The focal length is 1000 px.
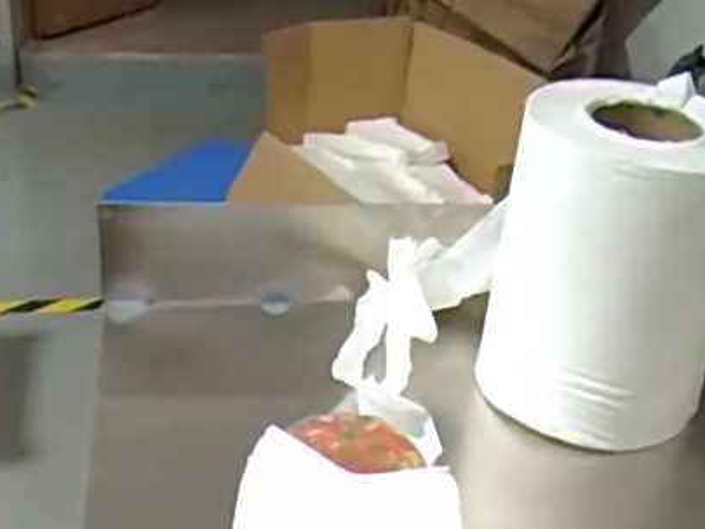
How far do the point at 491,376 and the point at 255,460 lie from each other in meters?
0.30

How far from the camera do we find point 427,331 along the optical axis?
815 mm

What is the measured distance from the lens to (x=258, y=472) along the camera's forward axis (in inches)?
20.61

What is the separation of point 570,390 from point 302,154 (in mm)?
1821

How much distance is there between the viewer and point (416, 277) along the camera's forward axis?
2.747 feet

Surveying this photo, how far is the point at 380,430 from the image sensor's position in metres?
0.61

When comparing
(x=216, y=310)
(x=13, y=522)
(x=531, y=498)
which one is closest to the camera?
(x=531, y=498)

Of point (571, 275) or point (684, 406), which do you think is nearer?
point (571, 275)

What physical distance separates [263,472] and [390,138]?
2144 millimetres

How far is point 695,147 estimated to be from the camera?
667mm

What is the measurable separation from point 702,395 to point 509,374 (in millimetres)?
164

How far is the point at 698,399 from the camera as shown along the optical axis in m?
0.79

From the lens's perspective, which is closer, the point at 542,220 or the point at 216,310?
the point at 542,220

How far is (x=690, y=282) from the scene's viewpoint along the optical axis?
68.5cm

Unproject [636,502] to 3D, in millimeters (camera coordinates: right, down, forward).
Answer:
(218, 182, 771)

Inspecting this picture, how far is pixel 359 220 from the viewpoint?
902mm

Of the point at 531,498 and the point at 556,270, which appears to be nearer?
the point at 556,270

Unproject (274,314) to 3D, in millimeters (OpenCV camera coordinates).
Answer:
(-69, 43, 877)

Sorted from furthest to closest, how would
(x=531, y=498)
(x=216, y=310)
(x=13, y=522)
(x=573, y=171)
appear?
(x=13, y=522) → (x=216, y=310) → (x=531, y=498) → (x=573, y=171)

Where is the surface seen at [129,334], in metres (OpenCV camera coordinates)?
(-0.187, 0.059, 0.838)

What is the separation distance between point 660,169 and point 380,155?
5.897 ft

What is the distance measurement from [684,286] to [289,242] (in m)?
0.36

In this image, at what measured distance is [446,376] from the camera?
900mm
